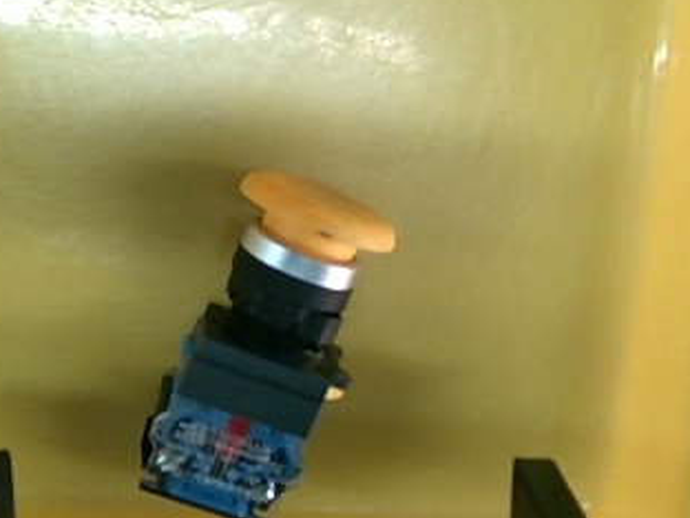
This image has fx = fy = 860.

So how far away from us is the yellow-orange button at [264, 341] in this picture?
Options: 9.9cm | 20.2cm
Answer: 20.2cm
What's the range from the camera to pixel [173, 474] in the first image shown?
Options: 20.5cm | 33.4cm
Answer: 20.5cm
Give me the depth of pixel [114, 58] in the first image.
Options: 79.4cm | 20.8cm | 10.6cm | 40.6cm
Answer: 20.8cm
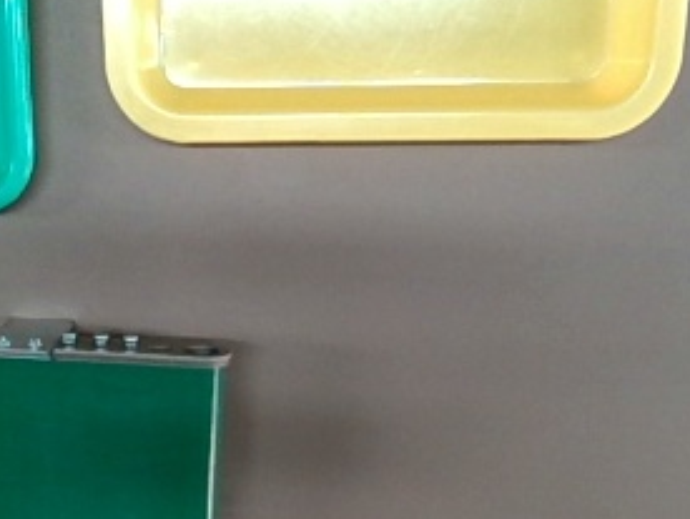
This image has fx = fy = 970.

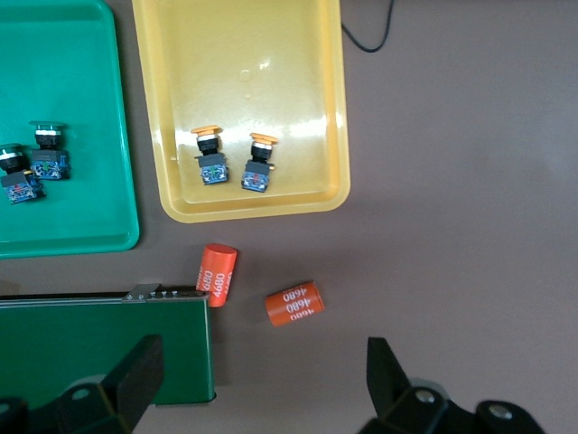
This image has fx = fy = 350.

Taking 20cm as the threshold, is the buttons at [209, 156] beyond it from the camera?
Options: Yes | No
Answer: Yes
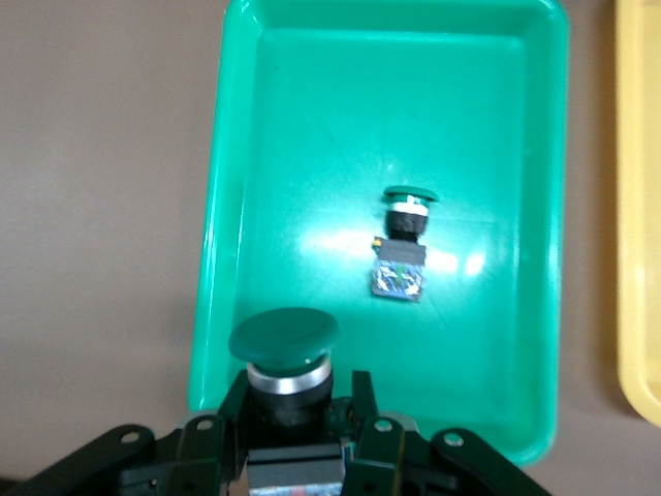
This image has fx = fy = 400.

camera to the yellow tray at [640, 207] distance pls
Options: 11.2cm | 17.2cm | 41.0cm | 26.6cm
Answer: 26.6cm
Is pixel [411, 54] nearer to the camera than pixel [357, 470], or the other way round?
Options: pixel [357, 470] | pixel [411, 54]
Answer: pixel [357, 470]
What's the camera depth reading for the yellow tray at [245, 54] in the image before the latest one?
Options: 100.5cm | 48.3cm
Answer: 48.3cm
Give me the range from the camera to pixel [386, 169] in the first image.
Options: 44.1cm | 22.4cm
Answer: 22.4cm
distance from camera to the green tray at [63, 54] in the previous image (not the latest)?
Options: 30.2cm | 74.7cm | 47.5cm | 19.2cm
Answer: 47.5cm
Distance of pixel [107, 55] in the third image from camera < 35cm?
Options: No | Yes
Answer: No
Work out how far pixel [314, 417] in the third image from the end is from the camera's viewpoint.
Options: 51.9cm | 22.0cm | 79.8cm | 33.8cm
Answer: 51.9cm
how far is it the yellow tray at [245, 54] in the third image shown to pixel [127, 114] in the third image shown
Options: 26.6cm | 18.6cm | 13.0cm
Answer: 18.6cm
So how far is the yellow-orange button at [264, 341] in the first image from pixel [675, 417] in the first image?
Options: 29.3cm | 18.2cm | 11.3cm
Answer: 11.3cm
